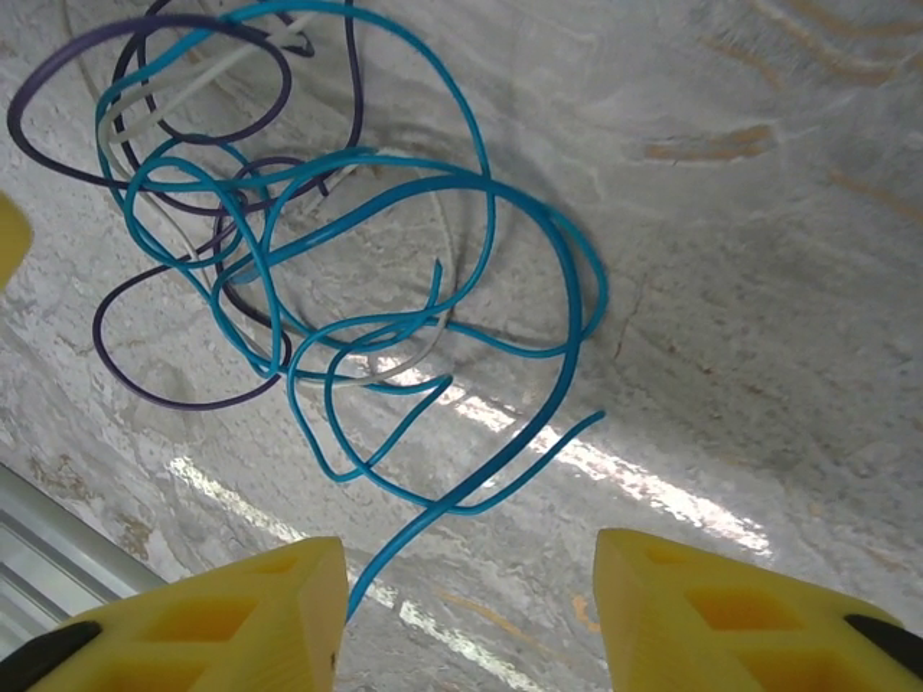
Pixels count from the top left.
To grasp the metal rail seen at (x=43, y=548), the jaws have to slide left.
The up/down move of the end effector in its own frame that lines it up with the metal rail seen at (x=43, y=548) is 11.0 cm down.
